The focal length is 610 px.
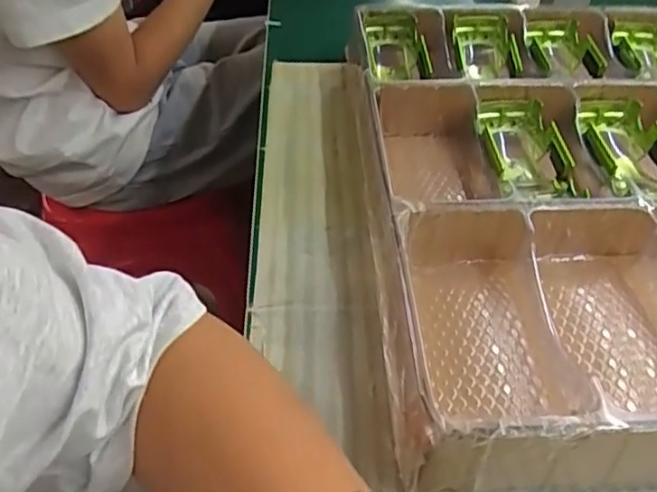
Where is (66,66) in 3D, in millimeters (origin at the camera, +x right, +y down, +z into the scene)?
(-305, -209, 708)

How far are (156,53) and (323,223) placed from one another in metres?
0.473

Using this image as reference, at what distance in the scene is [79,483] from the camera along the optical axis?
0.280 meters

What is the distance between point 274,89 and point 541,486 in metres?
0.398

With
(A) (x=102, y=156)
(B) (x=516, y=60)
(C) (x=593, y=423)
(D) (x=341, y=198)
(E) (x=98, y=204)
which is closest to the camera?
(C) (x=593, y=423)

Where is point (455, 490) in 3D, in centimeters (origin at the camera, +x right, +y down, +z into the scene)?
(5.9, 11.5, 28.5)

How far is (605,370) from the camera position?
1.091ft

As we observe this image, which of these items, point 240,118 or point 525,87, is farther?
point 240,118

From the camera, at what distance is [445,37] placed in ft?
1.834

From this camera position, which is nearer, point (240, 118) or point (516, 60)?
point (516, 60)

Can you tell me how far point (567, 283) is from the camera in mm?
379

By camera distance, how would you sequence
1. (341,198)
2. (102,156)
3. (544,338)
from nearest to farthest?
(544,338) → (341,198) → (102,156)

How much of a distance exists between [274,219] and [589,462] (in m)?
0.249

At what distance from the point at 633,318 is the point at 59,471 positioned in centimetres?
32.2

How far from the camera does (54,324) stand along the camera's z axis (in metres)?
0.227

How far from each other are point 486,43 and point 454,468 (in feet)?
1.463

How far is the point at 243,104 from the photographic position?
0.783m

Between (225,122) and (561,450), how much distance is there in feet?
2.052

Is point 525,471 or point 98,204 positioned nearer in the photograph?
point 525,471

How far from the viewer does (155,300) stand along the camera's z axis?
285 mm

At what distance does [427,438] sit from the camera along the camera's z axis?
26.9 centimetres

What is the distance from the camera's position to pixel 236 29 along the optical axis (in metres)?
0.958

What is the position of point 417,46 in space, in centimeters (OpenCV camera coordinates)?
(8.4, -19.0, 56.9)
